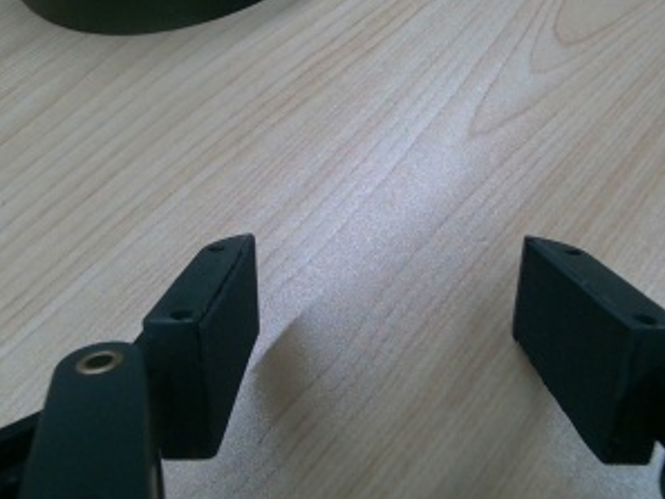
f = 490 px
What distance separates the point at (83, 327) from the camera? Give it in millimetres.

121 millimetres

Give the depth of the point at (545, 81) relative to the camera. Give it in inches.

5.5 inches

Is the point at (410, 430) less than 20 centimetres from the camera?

Yes

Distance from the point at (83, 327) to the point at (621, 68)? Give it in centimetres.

16.4 centimetres

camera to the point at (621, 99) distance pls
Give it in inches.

5.3 inches

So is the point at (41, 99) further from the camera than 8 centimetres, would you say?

Yes

